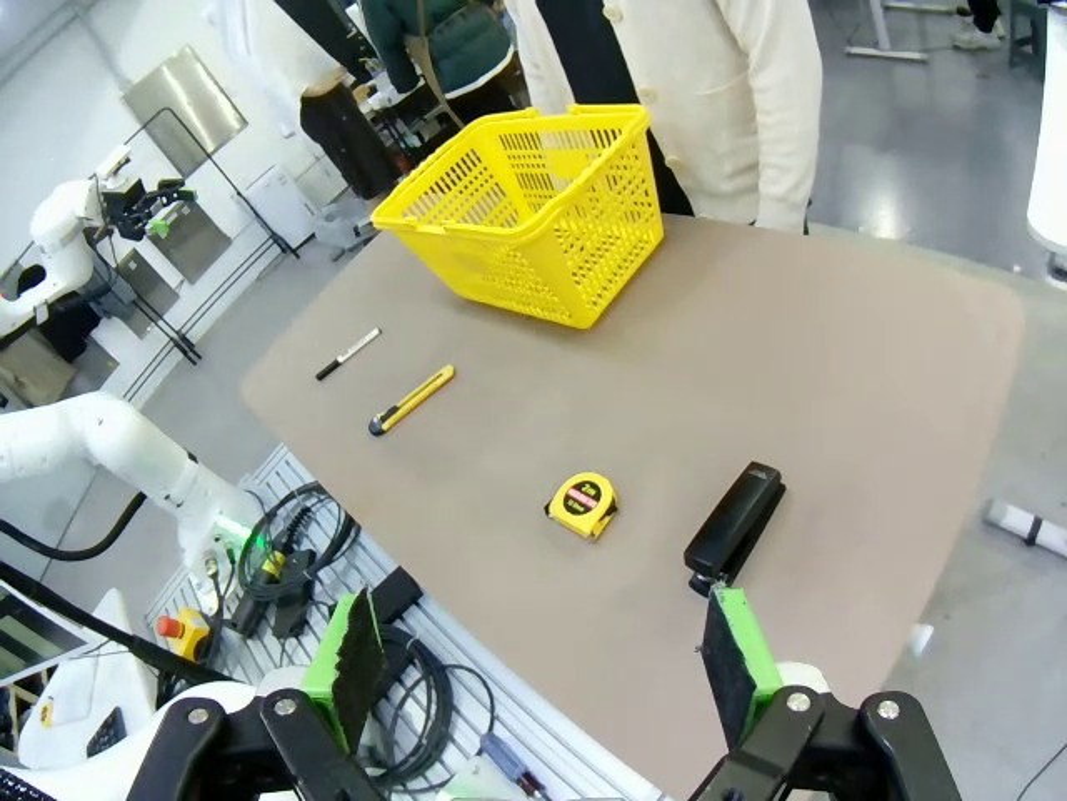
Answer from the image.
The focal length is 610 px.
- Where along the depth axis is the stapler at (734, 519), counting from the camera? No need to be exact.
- 0.46m
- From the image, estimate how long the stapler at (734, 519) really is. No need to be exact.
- 0.12m
